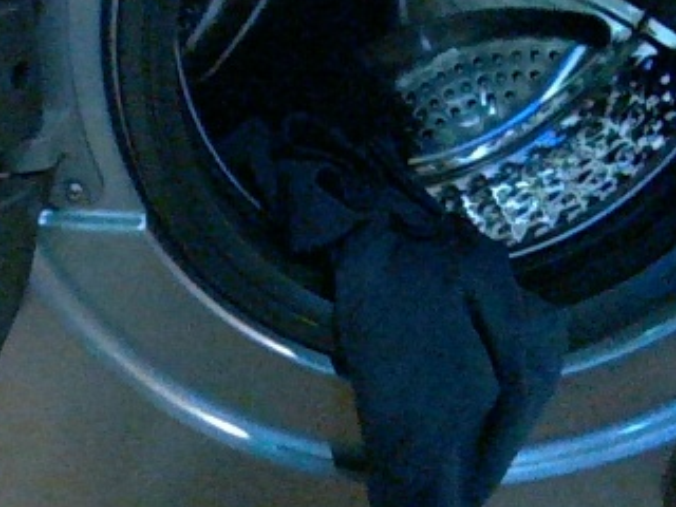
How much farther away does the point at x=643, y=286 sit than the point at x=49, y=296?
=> 3.4 inches
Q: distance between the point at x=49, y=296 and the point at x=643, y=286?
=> 13.6 inches
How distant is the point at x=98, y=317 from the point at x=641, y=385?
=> 12.7 inches
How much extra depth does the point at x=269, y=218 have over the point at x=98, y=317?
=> 3.7 inches
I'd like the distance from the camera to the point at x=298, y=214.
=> 21.4 inches
